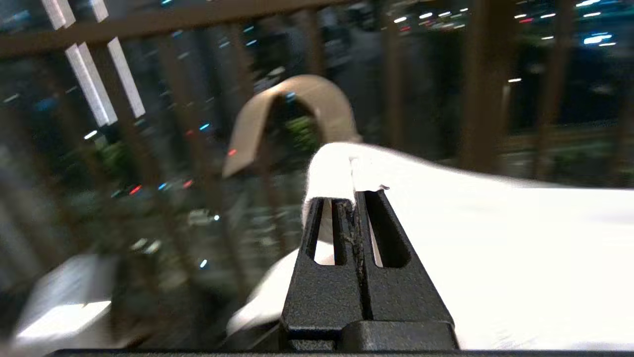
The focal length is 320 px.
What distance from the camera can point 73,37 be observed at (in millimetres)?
648

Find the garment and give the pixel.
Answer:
[495,248]
